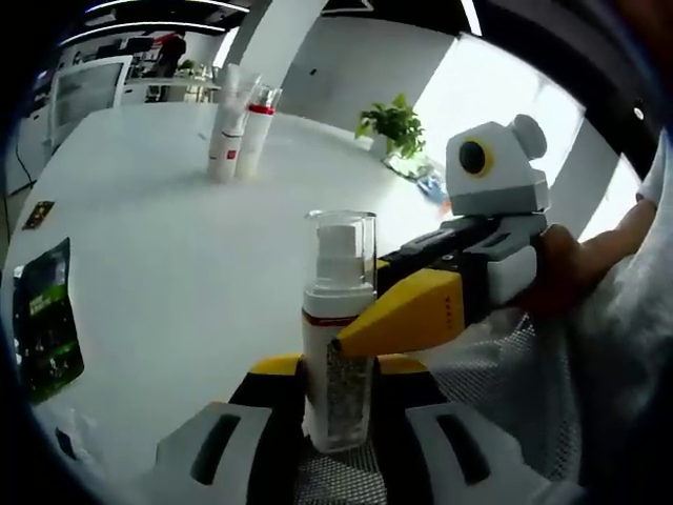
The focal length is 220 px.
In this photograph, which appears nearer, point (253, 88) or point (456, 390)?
point (456, 390)

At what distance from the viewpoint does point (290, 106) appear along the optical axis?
2.751 metres

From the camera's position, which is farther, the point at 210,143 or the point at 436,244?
the point at 210,143

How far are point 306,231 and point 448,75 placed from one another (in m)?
2.753

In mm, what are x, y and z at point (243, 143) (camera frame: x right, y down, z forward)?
(-156, -174, 303)

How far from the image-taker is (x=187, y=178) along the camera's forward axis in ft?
0.908

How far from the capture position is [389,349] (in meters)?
0.070

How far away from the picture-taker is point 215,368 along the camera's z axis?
0.129 meters

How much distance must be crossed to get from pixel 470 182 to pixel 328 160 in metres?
0.586

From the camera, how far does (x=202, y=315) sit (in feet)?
0.507

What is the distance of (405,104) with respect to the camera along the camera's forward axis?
38.51 inches

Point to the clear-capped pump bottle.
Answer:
(322, 366)

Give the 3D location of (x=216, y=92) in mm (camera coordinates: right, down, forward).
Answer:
(-1356, -1739, 1669)

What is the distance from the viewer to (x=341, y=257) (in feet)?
0.258

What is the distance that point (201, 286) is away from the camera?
173 mm

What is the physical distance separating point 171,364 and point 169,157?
0.375 meters

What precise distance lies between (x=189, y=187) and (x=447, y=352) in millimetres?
401
